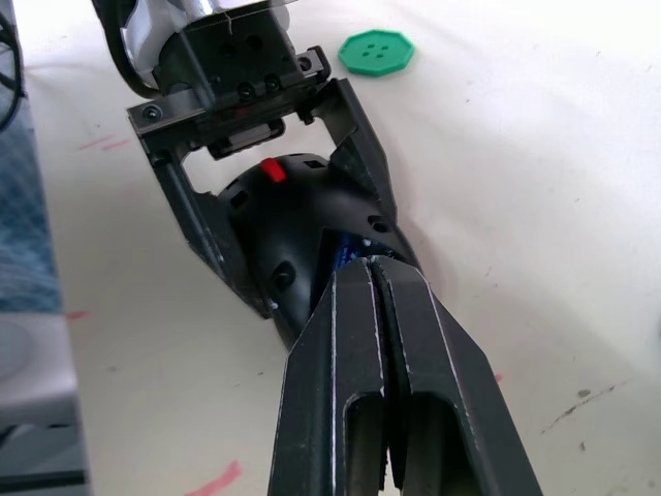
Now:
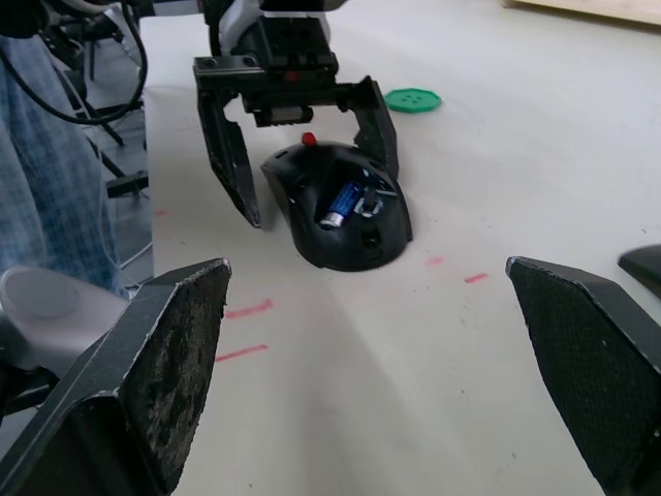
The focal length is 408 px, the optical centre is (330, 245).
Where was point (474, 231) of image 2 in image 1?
[482, 295]
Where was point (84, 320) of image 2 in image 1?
[44, 358]
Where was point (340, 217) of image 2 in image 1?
moved
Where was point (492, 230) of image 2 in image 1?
[504, 291]
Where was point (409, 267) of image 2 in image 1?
hidden
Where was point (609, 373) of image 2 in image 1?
on the gripper
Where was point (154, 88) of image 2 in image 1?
[38, 70]
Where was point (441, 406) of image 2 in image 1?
out of view
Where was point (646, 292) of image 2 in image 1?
out of view
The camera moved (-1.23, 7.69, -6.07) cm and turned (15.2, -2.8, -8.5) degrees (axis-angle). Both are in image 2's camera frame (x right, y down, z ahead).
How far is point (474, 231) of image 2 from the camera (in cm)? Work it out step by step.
In image 1: (482, 295)
Lens distortion: small
Without the rotation = (482, 295) rotated by (-15.2, 2.8, 8.5) degrees = (500, 440)
Shift in y = 440 - 231 = 209 px
Pixels from centre = 440 - 245 = 195 px
Depth = (focal length * move down - pixels from centre * move ahead) / shift = (408 * 7.69 - 195 * (-6.07)) / 209 = (3137.52 - (-1183.65)) / 209 = 4321.17 / 209 = 20.7 cm
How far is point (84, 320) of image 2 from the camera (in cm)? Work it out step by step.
In image 1: (44, 358)
Lens distortion: small
Without the rotation = (44, 358) rotated by (-15.2, 2.8, 8.5) degrees = (23, 432)
Shift in y = 432 - 320 = 112 px
Pixels from centre = 432 - 245 = 187 px
Depth = (focal length * move down - pixels from centre * move ahead) / shift = (408 * 7.69 - 187 * (-6.07)) / 112 = (3137.52 - (-1135.09)) / 112 = 4272.61 / 112 = 38.1 cm
